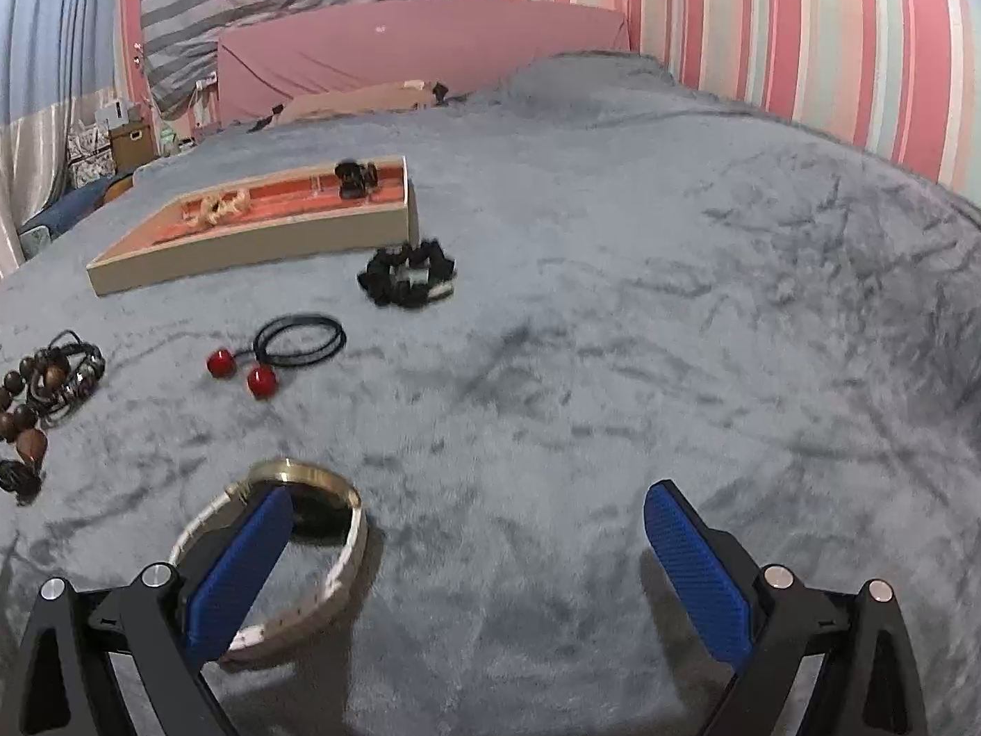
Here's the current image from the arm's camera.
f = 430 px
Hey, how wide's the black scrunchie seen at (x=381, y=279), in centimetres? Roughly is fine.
About 7 centimetres.

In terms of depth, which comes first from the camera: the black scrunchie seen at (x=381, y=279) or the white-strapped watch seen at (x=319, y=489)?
Going with the white-strapped watch.

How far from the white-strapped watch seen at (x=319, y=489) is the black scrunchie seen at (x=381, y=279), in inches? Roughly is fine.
My estimate is 7 inches.

